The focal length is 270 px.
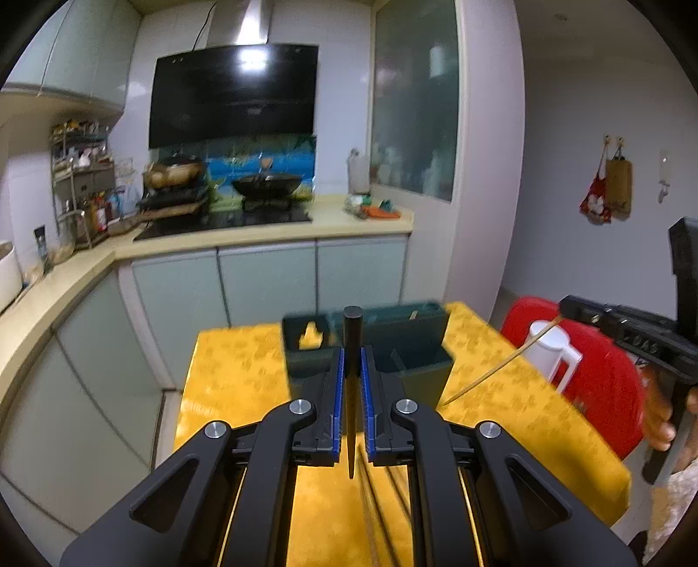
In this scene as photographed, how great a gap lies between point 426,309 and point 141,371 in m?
1.180

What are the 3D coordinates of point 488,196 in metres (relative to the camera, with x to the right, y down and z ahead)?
(0.482, -0.323, 0.795)

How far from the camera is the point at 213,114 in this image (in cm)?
95.7

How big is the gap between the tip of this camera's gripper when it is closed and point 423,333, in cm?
22.8

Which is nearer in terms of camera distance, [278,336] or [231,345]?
[231,345]

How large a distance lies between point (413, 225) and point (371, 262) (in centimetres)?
23.0

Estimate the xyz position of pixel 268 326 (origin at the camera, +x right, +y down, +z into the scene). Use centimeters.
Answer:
(-17.4, 7.9, 56.5)

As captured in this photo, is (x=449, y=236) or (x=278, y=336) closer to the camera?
(x=278, y=336)

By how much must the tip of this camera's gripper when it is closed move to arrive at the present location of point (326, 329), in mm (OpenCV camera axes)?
(-26, 12, 187)

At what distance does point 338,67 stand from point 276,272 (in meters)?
1.208

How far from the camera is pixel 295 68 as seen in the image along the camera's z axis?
966 mm

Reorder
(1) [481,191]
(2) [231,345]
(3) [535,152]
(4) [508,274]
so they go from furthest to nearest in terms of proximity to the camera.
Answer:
(4) [508,274] → (3) [535,152] → (1) [481,191] → (2) [231,345]

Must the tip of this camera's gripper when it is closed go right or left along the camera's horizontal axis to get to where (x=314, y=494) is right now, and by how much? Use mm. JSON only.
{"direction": "left", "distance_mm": 41}

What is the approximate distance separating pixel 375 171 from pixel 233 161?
0.770 metres

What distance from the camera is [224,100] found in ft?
3.092

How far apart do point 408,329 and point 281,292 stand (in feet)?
2.528

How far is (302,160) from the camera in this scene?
1.325m

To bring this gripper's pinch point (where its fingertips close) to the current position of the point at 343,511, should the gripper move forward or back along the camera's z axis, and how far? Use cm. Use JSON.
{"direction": "forward", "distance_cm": 10.4}

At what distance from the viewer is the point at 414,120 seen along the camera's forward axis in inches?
36.71

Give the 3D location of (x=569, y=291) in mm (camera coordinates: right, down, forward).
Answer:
(1689, 9, 1538)

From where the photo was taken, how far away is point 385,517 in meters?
0.227

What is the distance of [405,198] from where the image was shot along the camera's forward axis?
1.092m

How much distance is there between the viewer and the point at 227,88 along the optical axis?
0.913 m

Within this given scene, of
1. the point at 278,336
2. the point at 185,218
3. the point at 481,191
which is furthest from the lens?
the point at 185,218

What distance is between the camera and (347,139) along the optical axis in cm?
134.4

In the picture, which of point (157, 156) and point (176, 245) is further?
point (157, 156)

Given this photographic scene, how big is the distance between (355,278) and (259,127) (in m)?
0.862
